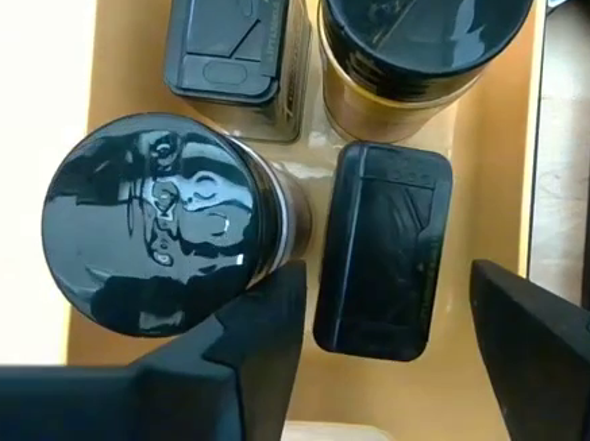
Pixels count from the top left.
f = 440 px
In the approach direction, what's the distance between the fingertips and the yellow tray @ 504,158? 65 millimetres
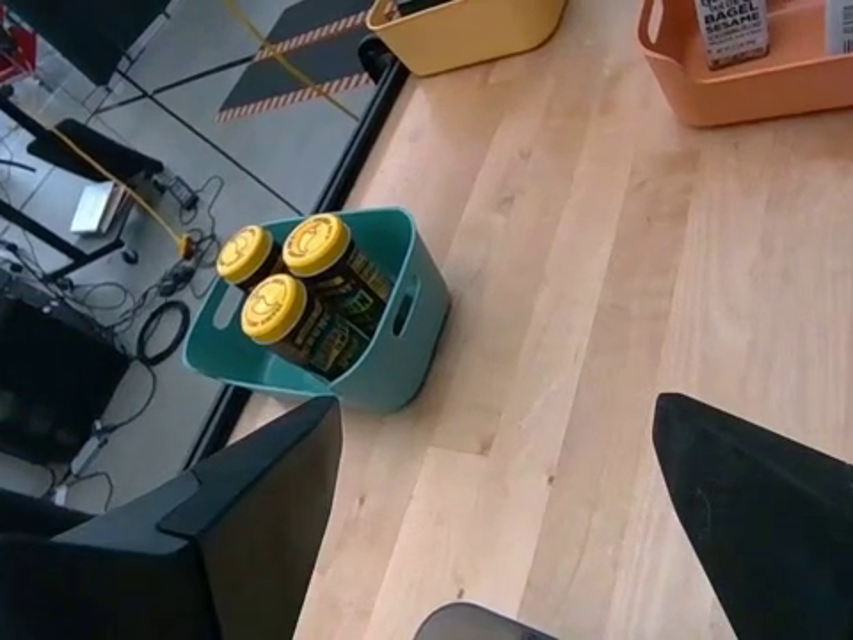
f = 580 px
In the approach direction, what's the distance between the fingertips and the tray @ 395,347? 262 millimetres
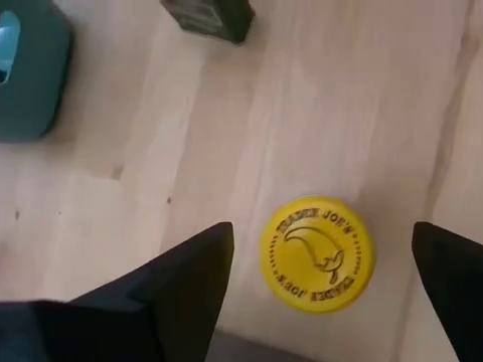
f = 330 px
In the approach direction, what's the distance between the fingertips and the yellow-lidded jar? 18 millimetres
